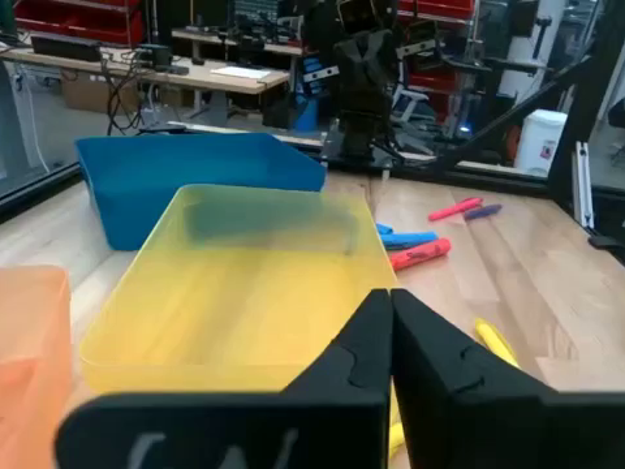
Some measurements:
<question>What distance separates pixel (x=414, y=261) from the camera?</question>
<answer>0.459 m.</answer>
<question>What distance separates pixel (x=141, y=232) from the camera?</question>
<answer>0.443 m.</answer>
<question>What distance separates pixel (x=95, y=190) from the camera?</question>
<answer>0.411 m.</answer>
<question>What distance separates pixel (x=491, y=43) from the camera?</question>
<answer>3.885 m.</answer>
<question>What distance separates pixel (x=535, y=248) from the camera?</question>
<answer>0.531 m.</answer>
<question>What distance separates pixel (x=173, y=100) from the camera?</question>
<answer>3.063 m.</answer>
